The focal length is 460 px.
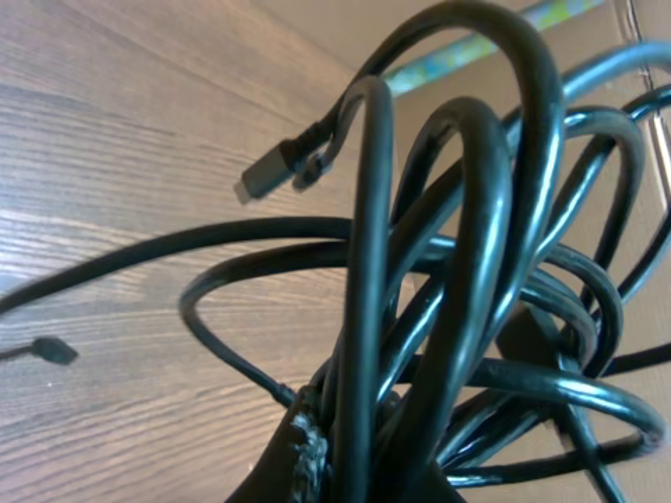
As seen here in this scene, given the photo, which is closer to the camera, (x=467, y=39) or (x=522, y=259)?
(x=522, y=259)

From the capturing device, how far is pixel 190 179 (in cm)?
52.5

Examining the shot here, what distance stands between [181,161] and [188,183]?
26mm

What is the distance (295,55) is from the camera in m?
0.725

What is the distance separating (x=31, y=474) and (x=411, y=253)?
409mm

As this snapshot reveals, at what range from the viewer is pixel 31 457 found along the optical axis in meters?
0.361

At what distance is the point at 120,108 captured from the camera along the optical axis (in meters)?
0.476

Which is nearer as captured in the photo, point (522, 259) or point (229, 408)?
point (522, 259)

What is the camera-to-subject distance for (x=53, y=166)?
1.362ft

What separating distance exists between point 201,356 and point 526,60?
47.5 centimetres

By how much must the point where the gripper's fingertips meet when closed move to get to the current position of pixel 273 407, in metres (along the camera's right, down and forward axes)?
(-0.078, 0.154, 0.456)

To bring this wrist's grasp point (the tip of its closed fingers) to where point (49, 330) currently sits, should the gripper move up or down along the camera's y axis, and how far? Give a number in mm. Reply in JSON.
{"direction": "down", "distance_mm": 32}

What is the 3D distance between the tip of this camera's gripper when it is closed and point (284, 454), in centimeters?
3.2

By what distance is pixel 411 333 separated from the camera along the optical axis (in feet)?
0.277

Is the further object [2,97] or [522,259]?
[2,97]

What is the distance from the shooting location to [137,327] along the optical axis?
44.5cm

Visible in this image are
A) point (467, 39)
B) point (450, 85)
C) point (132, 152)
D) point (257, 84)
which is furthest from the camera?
point (450, 85)

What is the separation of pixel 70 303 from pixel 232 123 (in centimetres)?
29.9

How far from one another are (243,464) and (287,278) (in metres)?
0.229

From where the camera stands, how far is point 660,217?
617 millimetres

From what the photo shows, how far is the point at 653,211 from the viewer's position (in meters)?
0.624

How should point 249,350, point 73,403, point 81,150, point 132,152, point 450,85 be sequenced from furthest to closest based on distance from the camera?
point 450,85 → point 249,350 → point 132,152 → point 81,150 → point 73,403

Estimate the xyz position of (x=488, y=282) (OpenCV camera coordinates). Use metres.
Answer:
(0.022, 0.005, 0.065)

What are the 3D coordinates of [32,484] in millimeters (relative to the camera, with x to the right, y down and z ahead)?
(-232, 179, 359)

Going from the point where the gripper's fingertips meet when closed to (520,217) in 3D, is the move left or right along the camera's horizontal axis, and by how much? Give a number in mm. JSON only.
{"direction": "right", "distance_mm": 24}

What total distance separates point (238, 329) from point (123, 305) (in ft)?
0.448

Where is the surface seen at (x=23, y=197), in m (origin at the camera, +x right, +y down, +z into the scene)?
(-0.262, -0.045, 0.392)
